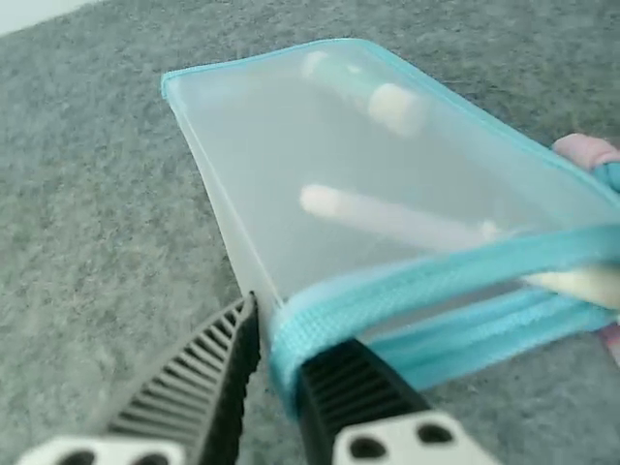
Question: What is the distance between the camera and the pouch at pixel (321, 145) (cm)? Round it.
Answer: 21

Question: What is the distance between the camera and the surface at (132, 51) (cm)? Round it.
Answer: 29

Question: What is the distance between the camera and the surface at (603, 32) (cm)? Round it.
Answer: 25

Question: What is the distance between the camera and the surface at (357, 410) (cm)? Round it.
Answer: 8

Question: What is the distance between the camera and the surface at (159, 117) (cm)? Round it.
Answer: 26

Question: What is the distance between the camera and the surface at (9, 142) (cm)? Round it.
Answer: 26

